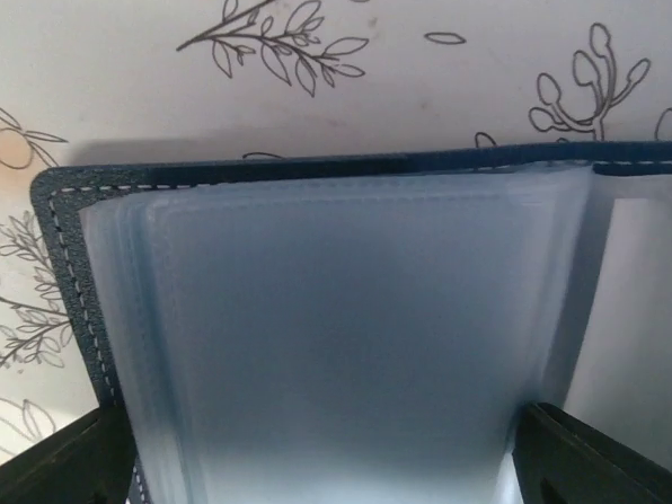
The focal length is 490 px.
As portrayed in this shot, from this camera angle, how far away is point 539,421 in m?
0.09

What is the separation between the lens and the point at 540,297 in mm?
81

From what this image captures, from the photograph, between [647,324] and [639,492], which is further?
[647,324]

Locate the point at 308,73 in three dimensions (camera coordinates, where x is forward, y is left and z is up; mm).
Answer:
(73, 4, 27)

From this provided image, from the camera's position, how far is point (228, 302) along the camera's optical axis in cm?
7.7

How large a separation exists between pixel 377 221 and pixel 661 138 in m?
0.05

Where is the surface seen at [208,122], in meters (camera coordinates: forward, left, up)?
(0.076, 0.020, 0.020)

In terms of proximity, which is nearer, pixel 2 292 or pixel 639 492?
pixel 639 492

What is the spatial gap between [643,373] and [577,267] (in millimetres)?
28

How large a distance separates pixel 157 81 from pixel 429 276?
5.2 cm

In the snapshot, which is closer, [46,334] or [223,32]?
[223,32]

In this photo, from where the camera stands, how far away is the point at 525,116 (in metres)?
0.07

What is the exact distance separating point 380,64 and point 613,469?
6.6cm

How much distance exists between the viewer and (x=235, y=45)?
0.234 ft

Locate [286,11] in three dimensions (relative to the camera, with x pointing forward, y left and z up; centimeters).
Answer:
(6.9, 0.7, 3.4)

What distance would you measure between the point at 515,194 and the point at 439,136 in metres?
0.01

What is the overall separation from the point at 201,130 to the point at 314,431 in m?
0.06

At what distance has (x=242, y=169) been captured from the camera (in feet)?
0.26

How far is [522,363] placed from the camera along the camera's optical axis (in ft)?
0.28

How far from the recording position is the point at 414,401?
0.09 meters

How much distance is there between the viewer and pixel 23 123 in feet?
0.25
